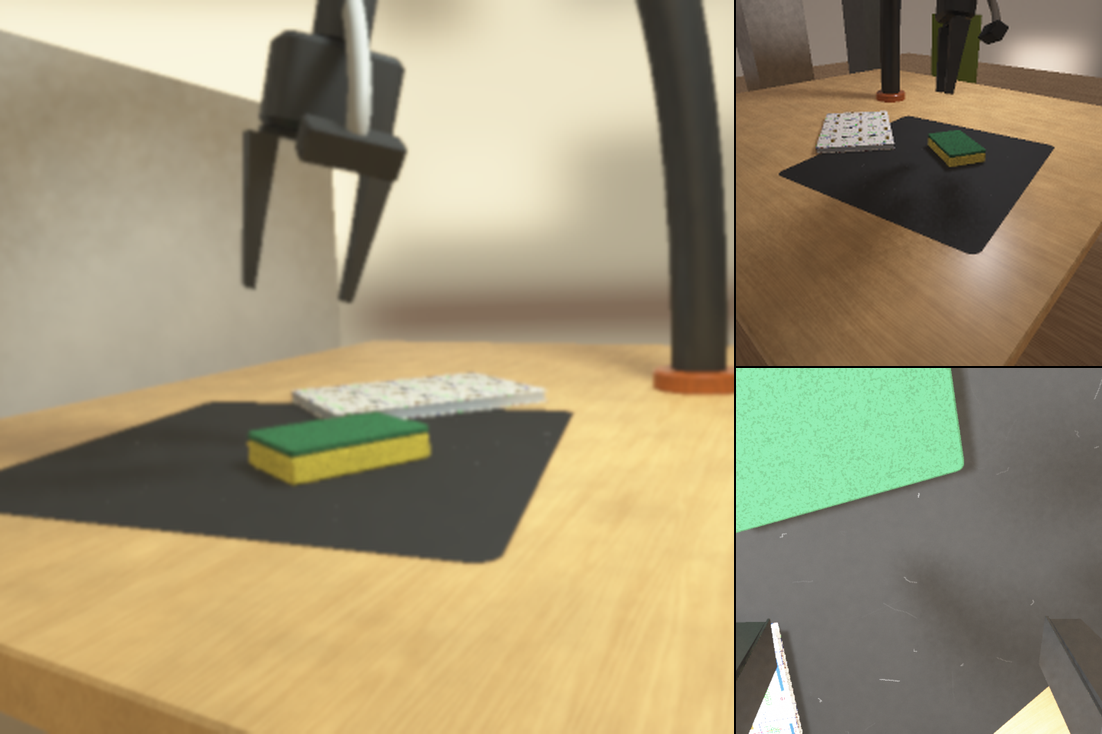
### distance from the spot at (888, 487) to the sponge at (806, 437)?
4 cm

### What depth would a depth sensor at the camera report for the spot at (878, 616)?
25 cm

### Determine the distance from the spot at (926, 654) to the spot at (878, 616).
5 cm

